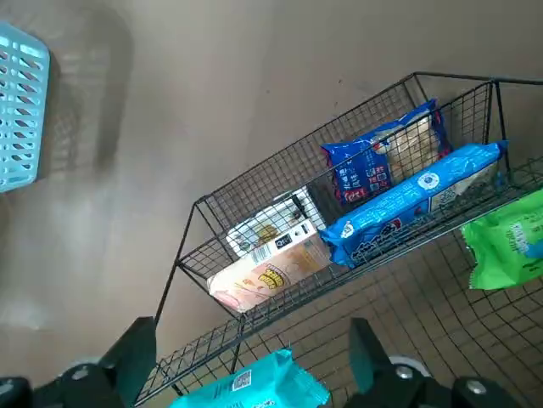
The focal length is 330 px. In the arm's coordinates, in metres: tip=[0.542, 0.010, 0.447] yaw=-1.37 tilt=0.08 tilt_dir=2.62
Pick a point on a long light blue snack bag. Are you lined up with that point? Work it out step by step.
Long light blue snack bag: pixel (359, 233)
Spot straight below the gripper: (281, 192)
Gap right in the image ~ 0.097 m
Gap up in the image ~ -0.021 m
Image right, in the arm's axes = (cos(yaw), sin(yaw)) = (cos(-1.37), sin(-1.37)) = (0.199, -0.980)
Image up, in the arm's axes = (-sin(yaw), cos(yaw)) = (0.980, 0.199)
Move = gap right * image right + gap up * image up = 0.097 * (0.199, -0.980) + (-0.021) * (0.980, 0.199) = (-0.001, -0.099) m
New position = tip + move = (0.542, 0.010) + (-0.001, -0.099) = (0.541, -0.089) m
Distance to move = sqrt((-0.001)**2 + (-0.099)**2) = 0.099 m
Lined up (within 0.02 m)? 0.099 >= 0.02, so no
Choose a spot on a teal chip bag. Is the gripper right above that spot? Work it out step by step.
Teal chip bag: pixel (274, 382)
Spot straight below the gripper: (281, 192)
Gap right in the image ~ 0.006 m (measured in the arm's xy plane; from this camera angle, the point appears left of the landing spot)
Gap up in the image ~ -0.083 m
Image right, in the arm's axes = (cos(yaw), sin(yaw)) = (cos(-1.37), sin(-1.37)) = (0.199, -0.980)
Image up, in the arm's axes = (-sin(yaw), cos(yaw)) = (0.980, 0.199)
Move = gap right * image right + gap up * image up = 0.006 * (0.199, -0.980) + (-0.083) * (0.980, 0.199) = (-0.080, -0.022) m
New position = tip + move = (0.542, 0.010) + (-0.080, -0.022) = (0.462, -0.012) m
Distance to move = sqrt((-0.080)**2 + (-0.022)**2) = 0.083 m
Lined up (within 0.02 m)? 0.083 >= 0.02, so no
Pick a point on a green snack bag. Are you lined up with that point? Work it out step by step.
Green snack bag: pixel (504, 238)
Spot straight below the gripper: (281, 192)
Gap right in the image ~ 0.145 m
Gap up in the image ~ 0.026 m (measured in the arm's xy plane; from this camera angle, the point appears below the landing spot)
Image right, in the arm's axes = (cos(yaw), sin(yaw)) = (cos(-1.37), sin(-1.37)) = (0.199, -0.980)
Image up, in the arm's axes = (-sin(yaw), cos(yaw)) = (0.980, 0.199)
Move = gap right * image right + gap up * image up = 0.145 * (0.199, -0.980) + 0.026 * (0.980, 0.199) = (0.054, -0.137) m
New position = tip + move = (0.542, 0.010) + (0.054, -0.137) = (0.596, -0.127) m
Distance to move = sqrt(0.054**2 + (-0.137)**2) = 0.147 m
Lined up (within 0.02 m)? 0.147 >= 0.02, so no
